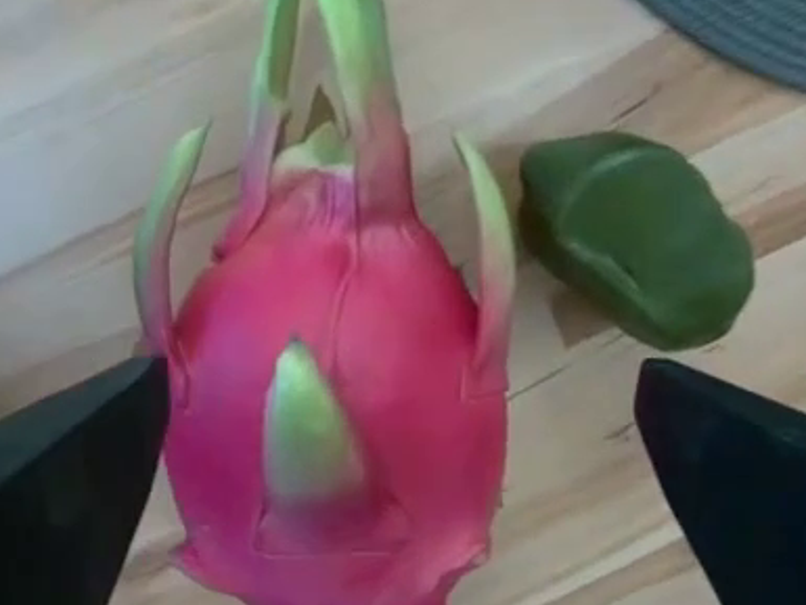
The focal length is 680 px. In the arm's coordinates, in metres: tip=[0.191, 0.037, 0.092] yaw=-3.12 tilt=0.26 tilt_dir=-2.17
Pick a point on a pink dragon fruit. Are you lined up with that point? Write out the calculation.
Pink dragon fruit: at (331, 342)
Spot straight below the gripper: (385, 346)
Offset right in the image ≈ -0.011 m
Offset up in the image ≈ 0.000 m
Image right, in the arm's axes = (cos(yaw), sin(yaw)) = (cos(-3.12), sin(-3.12)) = (-1.000, -0.022)
Image up, in the arm's axes = (-sin(yaw), cos(yaw)) = (0.022, -1.000)
Move = offset right · image right + offset up · image up = -0.011 · (-1.000, -0.022) + 0.000 · (0.022, -1.000) = (0.011, 0.000) m
Target = tip + move = (0.191, 0.037) + (0.011, 0.000) = (0.202, 0.037) m
Distance to move = √(0.011² + 0.000²) = 0.011 m
Lined up (within 0.02 m)? 0.011 < 0.02, so yes
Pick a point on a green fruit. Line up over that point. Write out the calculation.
Green fruit: at (629, 231)
Spot straight below the gripper: (385, 346)
Offset right in the image ≈ 0.076 m
Offset up in the image ≈ 0.018 m
Image right, in the arm's axes = (cos(yaw), sin(yaw)) = (cos(-3.12), sin(-3.12)) = (-1.000, -0.022)
Image up, in the arm's axes = (-sin(yaw), cos(yaw)) = (0.022, -1.000)
Move = offset right · image right + offset up · image up = 0.076 · (-1.000, -0.022) + 0.018 · (0.022, -1.000) = (-0.076, -0.020) m
Target = tip + move = (0.191, 0.037) + (-0.076, -0.020) = (0.115, 0.017) m
Distance to move = √((-0.076)² + (-0.020)²) = 0.079 m
Already lined up (within 0.02 m)? 0.079 ≥ 0.02, so no
